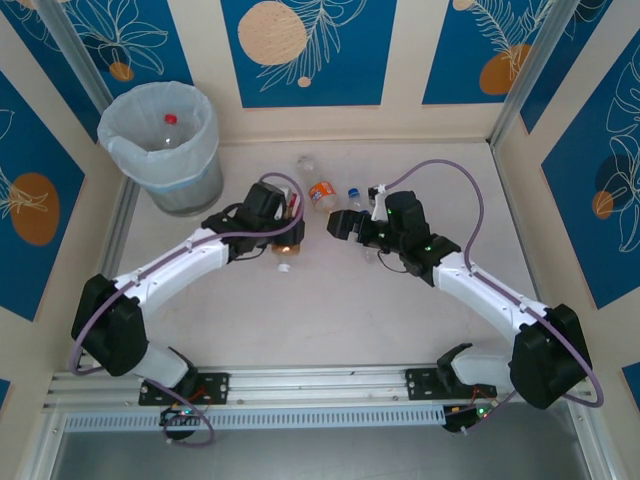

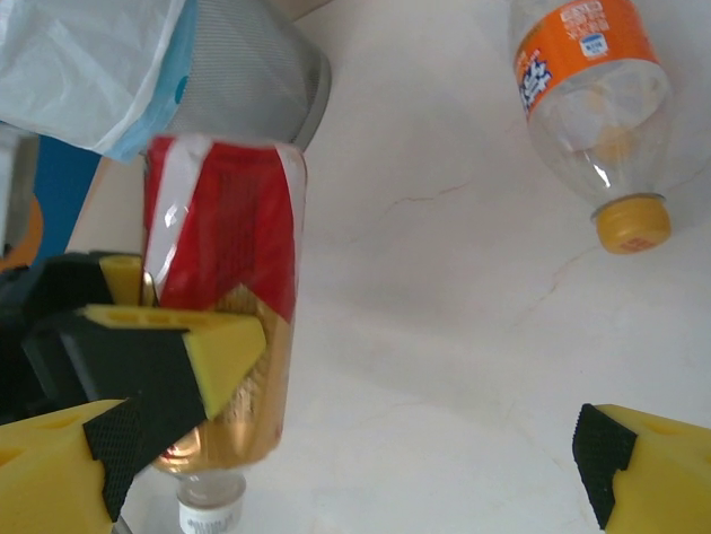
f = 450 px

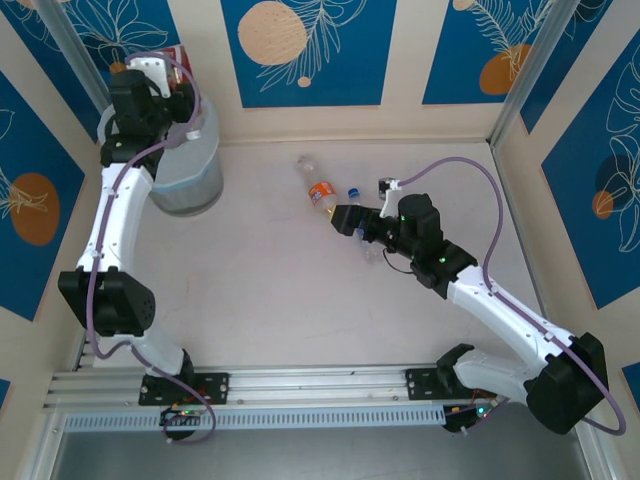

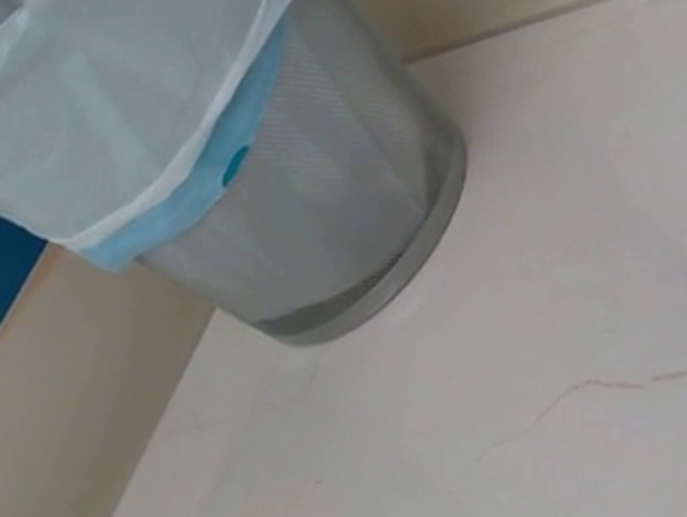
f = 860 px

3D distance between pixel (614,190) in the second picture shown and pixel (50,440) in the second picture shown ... 0.239 m
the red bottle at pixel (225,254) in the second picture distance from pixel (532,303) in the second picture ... 0.191 m
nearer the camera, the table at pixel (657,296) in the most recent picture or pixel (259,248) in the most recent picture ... the table at pixel (657,296) in the most recent picture
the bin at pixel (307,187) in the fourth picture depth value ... 0.520 m
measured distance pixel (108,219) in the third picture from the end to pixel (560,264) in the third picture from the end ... 0.635 m
